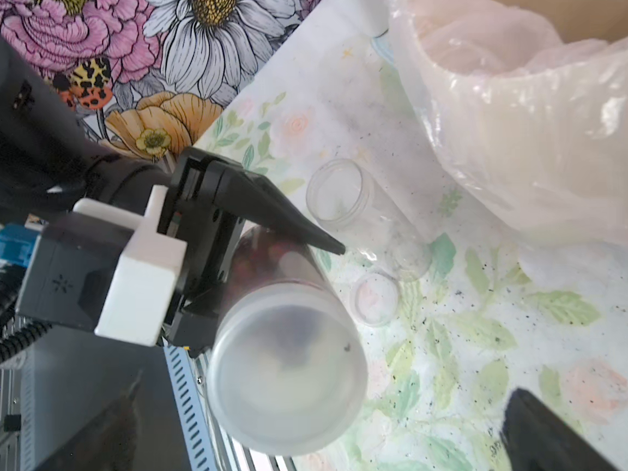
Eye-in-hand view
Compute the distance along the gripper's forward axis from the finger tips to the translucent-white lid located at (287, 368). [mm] 23 millimetres
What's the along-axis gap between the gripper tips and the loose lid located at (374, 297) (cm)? 26.8 centimetres
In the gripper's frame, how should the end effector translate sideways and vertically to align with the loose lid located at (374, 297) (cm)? right 6.1 centimetres, down 19.5 centimetres
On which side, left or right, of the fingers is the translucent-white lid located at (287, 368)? left
